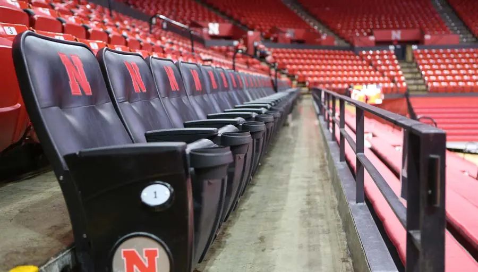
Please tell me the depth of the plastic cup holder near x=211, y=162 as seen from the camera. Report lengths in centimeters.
168.4
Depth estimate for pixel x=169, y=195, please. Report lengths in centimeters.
163.9
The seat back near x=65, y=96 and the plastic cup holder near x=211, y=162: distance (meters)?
0.473
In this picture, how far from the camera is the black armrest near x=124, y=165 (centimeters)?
164.1
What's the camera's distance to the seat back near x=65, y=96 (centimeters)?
183.4
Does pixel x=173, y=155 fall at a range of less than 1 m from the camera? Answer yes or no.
No.
